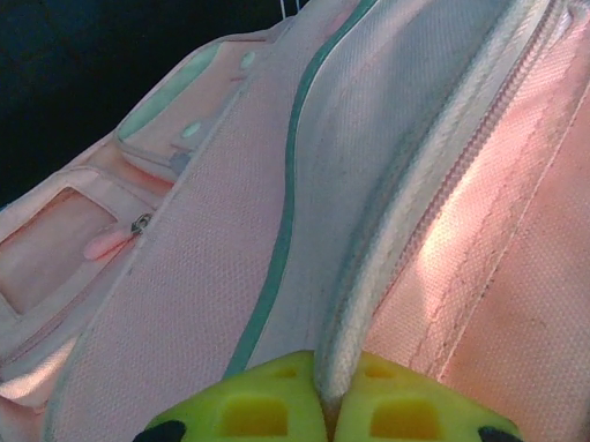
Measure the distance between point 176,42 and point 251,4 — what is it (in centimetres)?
8.0

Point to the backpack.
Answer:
(209, 282)

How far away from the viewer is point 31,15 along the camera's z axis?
312 mm

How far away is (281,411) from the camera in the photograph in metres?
0.072

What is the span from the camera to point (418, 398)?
6.9 cm

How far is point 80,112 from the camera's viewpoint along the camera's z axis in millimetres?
380

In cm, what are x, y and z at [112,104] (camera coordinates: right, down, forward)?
(-15.6, -10.0, 39.3)

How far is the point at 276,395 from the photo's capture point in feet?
0.236

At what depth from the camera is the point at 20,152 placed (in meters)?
0.371

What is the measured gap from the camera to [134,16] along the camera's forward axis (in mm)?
355

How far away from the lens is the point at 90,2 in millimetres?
329

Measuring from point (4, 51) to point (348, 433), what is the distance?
359 mm

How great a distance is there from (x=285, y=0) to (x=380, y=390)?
0.437 meters

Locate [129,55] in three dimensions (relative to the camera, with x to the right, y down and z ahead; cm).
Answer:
(-13.6, -13.6, 37.5)
